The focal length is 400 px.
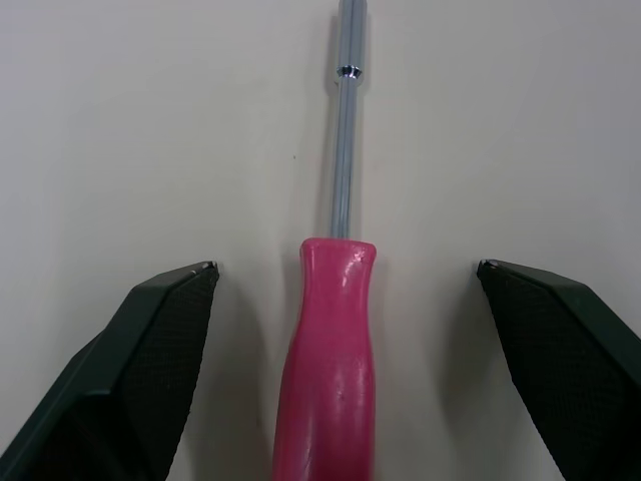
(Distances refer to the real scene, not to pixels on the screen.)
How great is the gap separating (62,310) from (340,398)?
78 millimetres

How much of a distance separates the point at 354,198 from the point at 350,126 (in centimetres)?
2.1

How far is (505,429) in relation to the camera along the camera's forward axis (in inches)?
3.54

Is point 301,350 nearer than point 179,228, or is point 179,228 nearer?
point 301,350

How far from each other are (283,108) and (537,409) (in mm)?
101

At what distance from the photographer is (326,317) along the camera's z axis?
0.089 metres

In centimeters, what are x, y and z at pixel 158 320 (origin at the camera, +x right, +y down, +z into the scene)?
(-2.7, 1.3, 6.7)

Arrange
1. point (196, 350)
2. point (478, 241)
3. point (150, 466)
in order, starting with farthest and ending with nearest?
point (478, 241), point (196, 350), point (150, 466)

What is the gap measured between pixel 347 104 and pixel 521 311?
0.073 m

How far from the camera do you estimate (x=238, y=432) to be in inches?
3.68

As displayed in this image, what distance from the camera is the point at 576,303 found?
6.8cm

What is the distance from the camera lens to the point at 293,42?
129 mm

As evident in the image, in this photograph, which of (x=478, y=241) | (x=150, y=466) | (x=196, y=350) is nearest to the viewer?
(x=150, y=466)

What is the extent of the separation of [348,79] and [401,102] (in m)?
0.018

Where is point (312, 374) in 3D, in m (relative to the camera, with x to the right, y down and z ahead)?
(-0.001, 0.028, 0.084)

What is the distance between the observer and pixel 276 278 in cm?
10.5

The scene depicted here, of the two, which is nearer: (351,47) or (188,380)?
(188,380)

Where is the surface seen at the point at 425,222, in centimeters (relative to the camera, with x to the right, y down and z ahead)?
(2.9, -0.5, 10.8)

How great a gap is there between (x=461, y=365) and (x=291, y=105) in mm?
87

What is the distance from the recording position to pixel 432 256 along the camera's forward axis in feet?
0.344

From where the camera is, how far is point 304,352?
8.6 cm

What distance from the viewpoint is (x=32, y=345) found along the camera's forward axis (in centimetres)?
10.2
